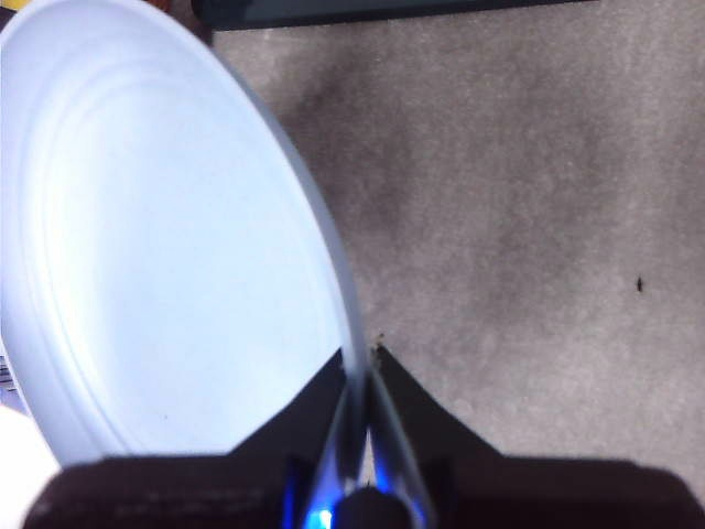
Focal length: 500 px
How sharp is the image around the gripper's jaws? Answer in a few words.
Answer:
Blurry and out of focus
Is the separation between the plate seen at (154, 252) and the camera under 8 centimetres? Answer in JSON.
Answer:
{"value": false}
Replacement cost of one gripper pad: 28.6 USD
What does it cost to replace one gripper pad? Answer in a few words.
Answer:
28.6 USD
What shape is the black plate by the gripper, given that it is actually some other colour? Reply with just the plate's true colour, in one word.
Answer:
White
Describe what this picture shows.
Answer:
A gripper with dark jaws is at the bottom of the view, with a tilted white plate at its tips. Behind it is a plain brownish-grey surface with a few small dark specks. Part of a dark object shows along the top edge, and a blue light glows near the bottom.
